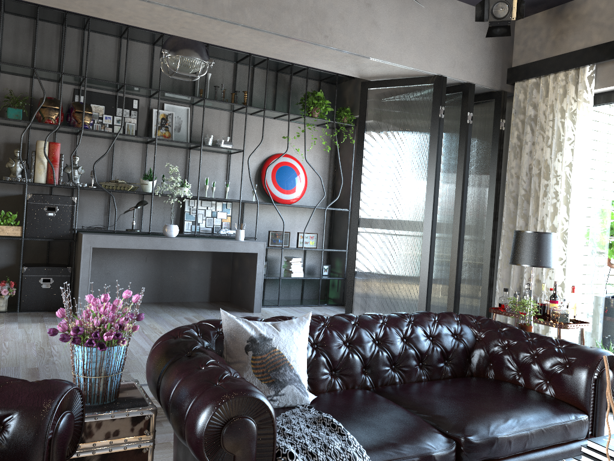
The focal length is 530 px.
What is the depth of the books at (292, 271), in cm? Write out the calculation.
Opposite edges: (284, 270), (303, 271)
Real size ~ 26.9 cm
Size in pixels = sqrt((303 - 284)**2 + (271 - 270)**2) = 19 px
Depth = focal length * real size / size in pixels = 530 * 26.9 / 19 = 750.4 cm
